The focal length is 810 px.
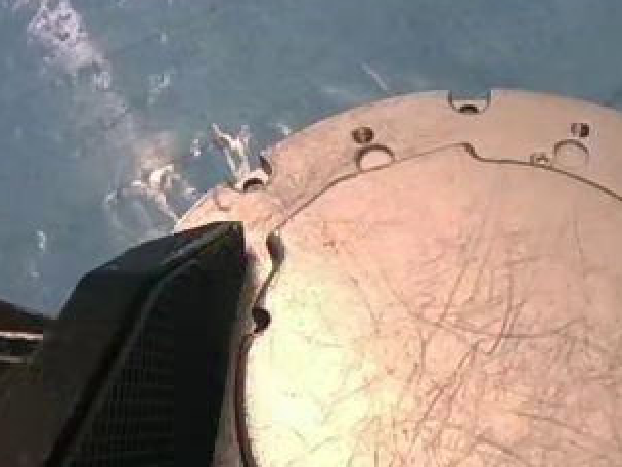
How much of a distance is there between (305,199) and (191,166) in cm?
5.6

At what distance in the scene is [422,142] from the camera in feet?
0.37

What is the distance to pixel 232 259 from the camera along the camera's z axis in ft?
0.34

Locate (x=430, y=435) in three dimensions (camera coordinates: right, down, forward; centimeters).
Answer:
(1.3, 2.1, 8.6)

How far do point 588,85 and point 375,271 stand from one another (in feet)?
0.28

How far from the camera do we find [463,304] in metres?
0.09

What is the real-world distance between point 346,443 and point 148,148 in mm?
96

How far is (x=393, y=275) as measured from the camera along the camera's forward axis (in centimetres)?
9.9

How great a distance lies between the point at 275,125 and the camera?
166 millimetres

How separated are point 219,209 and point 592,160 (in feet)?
0.17

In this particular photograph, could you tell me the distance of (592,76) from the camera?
0.16 metres

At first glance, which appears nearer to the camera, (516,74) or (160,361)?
(160,361)

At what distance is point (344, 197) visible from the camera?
0.11 meters

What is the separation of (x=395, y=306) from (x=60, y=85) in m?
0.11

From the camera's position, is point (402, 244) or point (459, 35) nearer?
point (402, 244)

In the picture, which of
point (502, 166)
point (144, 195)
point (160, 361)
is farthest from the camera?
point (144, 195)

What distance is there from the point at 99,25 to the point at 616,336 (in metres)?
0.14

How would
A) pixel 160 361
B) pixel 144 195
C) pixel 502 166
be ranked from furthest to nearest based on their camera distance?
pixel 144 195 → pixel 502 166 → pixel 160 361

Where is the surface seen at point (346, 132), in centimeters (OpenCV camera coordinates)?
(0.5, -1.5, 11.9)

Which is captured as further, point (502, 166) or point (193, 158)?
point (193, 158)

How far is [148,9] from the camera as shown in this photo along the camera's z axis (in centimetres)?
19.1

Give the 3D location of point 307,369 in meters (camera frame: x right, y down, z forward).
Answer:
(0.000, 0.015, 0.094)

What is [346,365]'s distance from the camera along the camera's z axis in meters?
0.09
